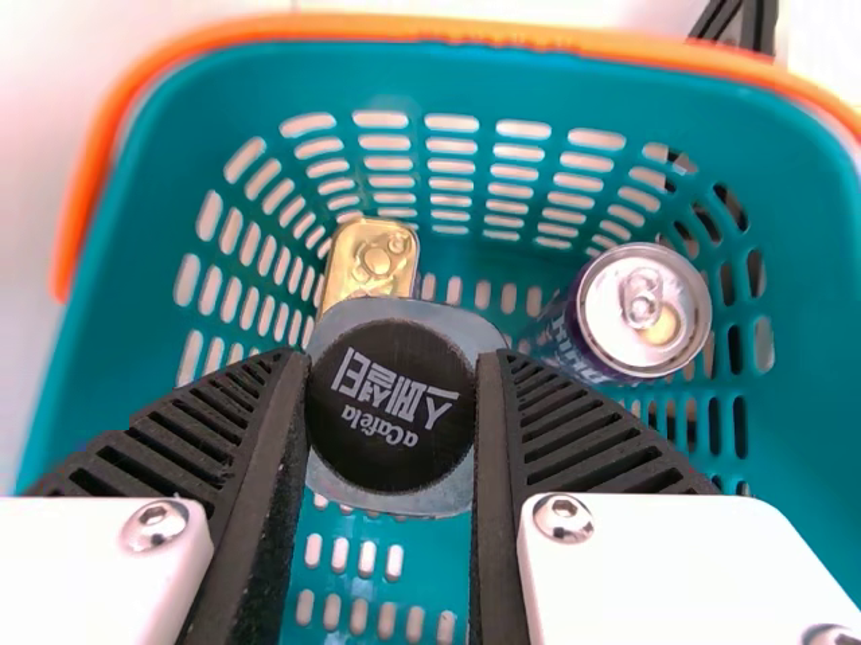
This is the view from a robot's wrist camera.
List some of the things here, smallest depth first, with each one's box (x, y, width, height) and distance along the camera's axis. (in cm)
1. purple soda can: [523, 243, 189, 141], 21.0 cm
2. teal plastic basket: [19, 42, 842, 602], 23.2 cm
3. gold tin can: [317, 219, 101, 99], 32.4 cm

